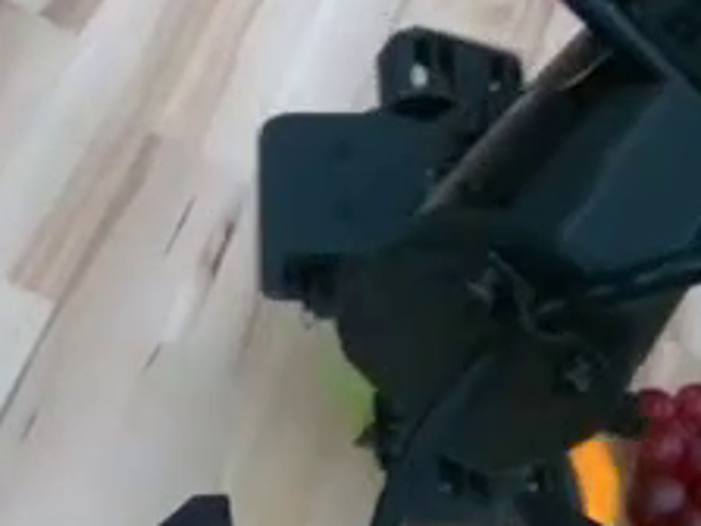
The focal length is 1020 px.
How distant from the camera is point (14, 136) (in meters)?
0.429

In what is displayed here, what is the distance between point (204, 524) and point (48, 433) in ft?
1.043

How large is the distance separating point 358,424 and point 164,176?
137 millimetres

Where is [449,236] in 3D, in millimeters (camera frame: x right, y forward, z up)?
(19, 206, 5)

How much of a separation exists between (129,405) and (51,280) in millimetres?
61

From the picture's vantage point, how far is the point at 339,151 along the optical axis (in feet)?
0.983

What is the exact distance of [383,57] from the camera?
374mm

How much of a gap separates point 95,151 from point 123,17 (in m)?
0.069

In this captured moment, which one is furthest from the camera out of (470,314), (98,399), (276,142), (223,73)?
(223,73)

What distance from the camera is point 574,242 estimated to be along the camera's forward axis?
0.193 meters

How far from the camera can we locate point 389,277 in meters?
0.216

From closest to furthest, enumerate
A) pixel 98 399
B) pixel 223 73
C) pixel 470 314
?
1. pixel 470 314
2. pixel 98 399
3. pixel 223 73

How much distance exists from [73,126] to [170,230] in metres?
0.062

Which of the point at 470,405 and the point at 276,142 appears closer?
the point at 470,405

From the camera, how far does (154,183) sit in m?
0.442

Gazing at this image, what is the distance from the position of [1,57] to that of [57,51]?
0.97 inches

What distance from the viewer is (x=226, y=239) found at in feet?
1.459

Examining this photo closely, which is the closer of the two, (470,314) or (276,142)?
(470,314)

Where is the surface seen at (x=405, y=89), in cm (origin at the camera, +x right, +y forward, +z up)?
(1.8, 35.6, 5.8)

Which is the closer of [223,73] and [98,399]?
[98,399]

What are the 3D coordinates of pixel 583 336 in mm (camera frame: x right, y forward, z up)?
(45, 202, -15)

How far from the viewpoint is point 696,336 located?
50.7 cm

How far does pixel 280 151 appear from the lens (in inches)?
11.68
